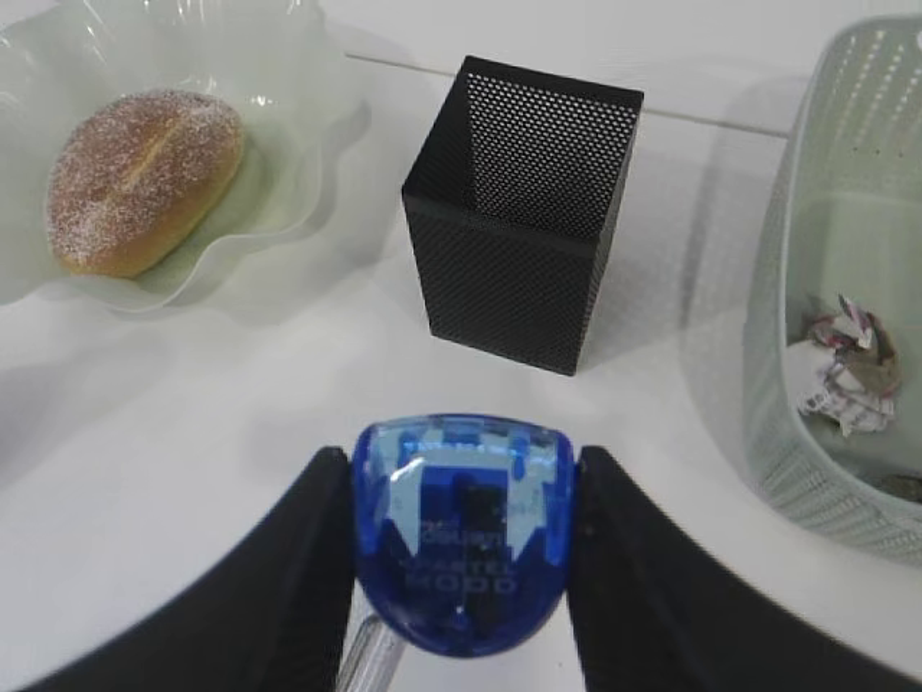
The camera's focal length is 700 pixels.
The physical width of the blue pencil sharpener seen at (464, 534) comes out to 32 millimeters.
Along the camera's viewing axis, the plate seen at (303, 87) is 388 millimeters out.
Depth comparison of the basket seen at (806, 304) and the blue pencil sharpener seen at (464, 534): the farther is the basket.
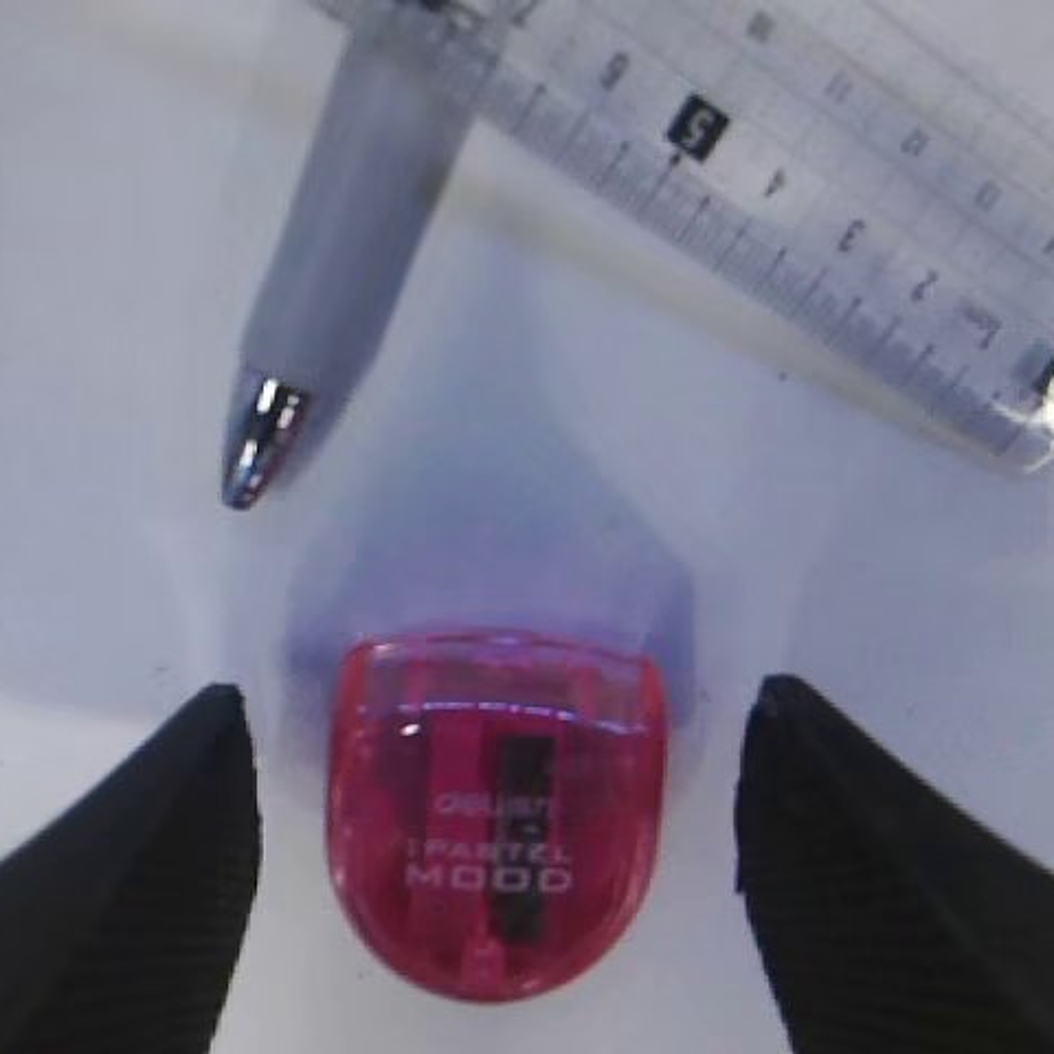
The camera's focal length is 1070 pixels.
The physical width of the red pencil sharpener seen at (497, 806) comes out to 36 millimeters.
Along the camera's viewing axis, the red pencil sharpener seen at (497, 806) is 115 millimeters out.
